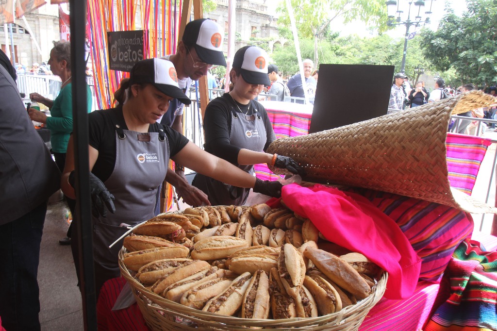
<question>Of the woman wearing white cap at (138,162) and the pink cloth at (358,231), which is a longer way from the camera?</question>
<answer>The woman wearing white cap</answer>
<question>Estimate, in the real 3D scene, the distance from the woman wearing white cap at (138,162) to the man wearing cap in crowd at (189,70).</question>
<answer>0.80m</answer>
